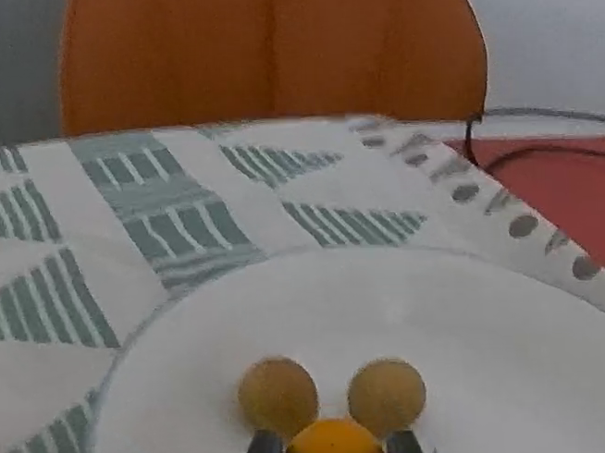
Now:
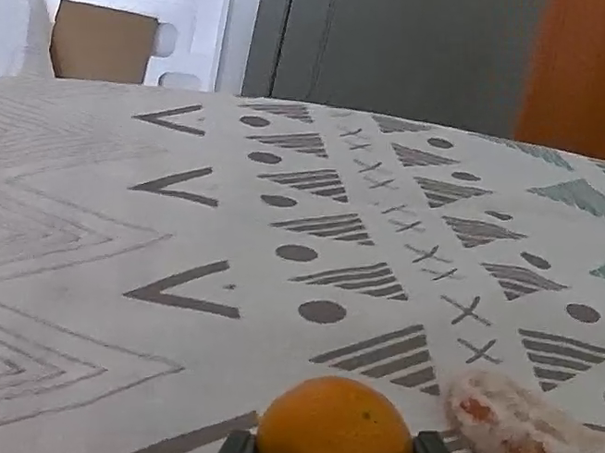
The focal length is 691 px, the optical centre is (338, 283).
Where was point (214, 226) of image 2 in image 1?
out of view
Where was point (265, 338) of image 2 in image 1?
out of view
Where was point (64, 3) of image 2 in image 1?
out of view
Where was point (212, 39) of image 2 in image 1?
out of view
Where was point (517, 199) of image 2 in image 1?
out of view
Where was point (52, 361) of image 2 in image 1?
out of view
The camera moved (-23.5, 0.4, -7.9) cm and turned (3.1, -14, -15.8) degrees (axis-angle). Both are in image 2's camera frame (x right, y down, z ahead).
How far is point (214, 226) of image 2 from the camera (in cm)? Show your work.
Same point in image 1: out of view, so can't triangulate
Estimated depth ≈ 30.2 cm
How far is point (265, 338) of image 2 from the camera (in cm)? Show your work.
Same point in image 1: out of view, so can't triangulate
Estimated depth ≈ 24.6 cm
